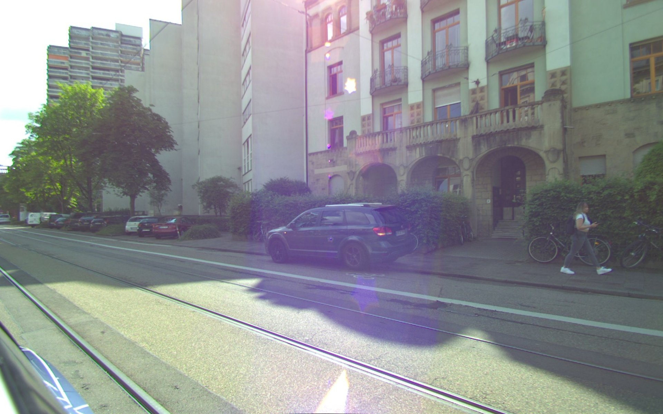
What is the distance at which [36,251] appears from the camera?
598 inches

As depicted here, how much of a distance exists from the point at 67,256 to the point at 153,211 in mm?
32829

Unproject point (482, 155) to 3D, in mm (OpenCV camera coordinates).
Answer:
(6363, -2005, 14054)

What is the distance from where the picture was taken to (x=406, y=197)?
11894mm

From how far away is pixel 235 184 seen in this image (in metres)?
34.6

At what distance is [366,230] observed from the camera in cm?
850

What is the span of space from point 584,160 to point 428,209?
740cm

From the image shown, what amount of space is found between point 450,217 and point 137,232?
2105 cm

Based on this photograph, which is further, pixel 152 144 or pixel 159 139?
pixel 152 144

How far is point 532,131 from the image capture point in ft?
42.1

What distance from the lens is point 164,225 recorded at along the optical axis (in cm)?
2153

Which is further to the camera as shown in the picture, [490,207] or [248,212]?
[248,212]

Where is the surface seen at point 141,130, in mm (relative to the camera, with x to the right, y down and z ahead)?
(-14815, -5826, 27537)

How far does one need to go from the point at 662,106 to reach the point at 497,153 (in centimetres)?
530

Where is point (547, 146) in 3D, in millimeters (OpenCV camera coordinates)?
(8031, -2103, 12499)

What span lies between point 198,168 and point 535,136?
33.9m

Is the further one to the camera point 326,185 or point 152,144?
point 152,144

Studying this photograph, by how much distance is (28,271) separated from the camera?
927cm

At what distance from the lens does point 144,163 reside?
2821 cm

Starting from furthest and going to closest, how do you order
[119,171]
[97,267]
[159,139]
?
[159,139] > [119,171] > [97,267]

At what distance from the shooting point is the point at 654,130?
12099mm

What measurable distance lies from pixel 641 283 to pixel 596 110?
9384 millimetres

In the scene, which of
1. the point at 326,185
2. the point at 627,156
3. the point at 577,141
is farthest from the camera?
the point at 326,185
